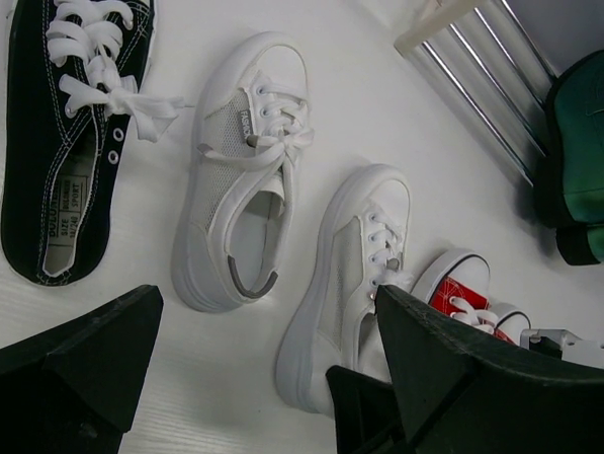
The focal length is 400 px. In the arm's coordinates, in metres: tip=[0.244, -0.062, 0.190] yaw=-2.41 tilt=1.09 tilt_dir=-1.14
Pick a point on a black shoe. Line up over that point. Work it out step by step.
Black shoe: at (68, 124)
Spot straight below the gripper: (161, 294)
Offset right in the picture: about -0.071 m
Offset up in the picture: about 0.096 m
Picture right, in the arm's axes = (cos(yaw), sin(yaw)) = (cos(-2.41), sin(-2.41)) = (-0.744, -0.668)
Picture up, in the arm's axes = (-sin(yaw), cos(yaw)) = (0.668, -0.744)
Move = offset right * picture right + offset up * picture up = -0.071 * (-0.744, -0.668) + 0.096 * (0.668, -0.744) = (0.117, -0.024) m
Target = tip + move = (0.244, -0.062) + (0.117, -0.024) = (0.361, -0.086) m
Distance to move = sqrt(0.117^2 + (-0.024)^2) = 0.119 m
Already lined up (within 0.02 m)? 0.119 >= 0.02, so no
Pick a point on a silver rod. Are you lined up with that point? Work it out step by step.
Silver rod: at (427, 48)
Spot straight below the gripper: (161, 294)
Offset right in the picture: about 0.278 m
Offset up in the picture: about 0.277 m
Picture right, in the arm's axes = (cos(yaw), sin(yaw)) = (cos(-2.41), sin(-2.41)) = (-0.744, -0.668)
Picture up, in the arm's axes = (-sin(yaw), cos(yaw)) = (0.668, -0.744)
Move = offset right * picture right + offset up * picture up = 0.278 * (-0.744, -0.668) + 0.277 * (0.668, -0.744) = (-0.022, -0.392) m
Target = tip + move = (0.244, -0.062) + (-0.022, -0.392) = (0.222, -0.454) m
Distance to move = sqrt((-0.022)^2 + (-0.392)^2) = 0.393 m
Lined up (within 0.02 m)? 0.393 >= 0.02, so no
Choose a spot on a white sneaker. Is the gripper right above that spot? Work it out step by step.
White sneaker: at (333, 329)
Spot straight below the gripper: (161, 294)
Offset right in the picture: about 0.137 m
Offset up in the picture: about -0.030 m
Picture right, in the arm's axes = (cos(yaw), sin(yaw)) = (cos(-2.41), sin(-2.41)) = (-0.744, -0.668)
Picture up, in the arm's axes = (-sin(yaw), cos(yaw)) = (0.668, -0.744)
Move = offset right * picture right + offset up * picture up = 0.137 * (-0.744, -0.668) + (-0.030) * (0.668, -0.744) = (-0.122, -0.069) m
Target = tip + move = (0.244, -0.062) + (-0.122, -0.069) = (0.122, -0.131) m
Distance to move = sqrt((-0.122)^2 + (-0.069)^2) = 0.140 m
Lined up (within 0.02 m)? 0.140 >= 0.02, so no
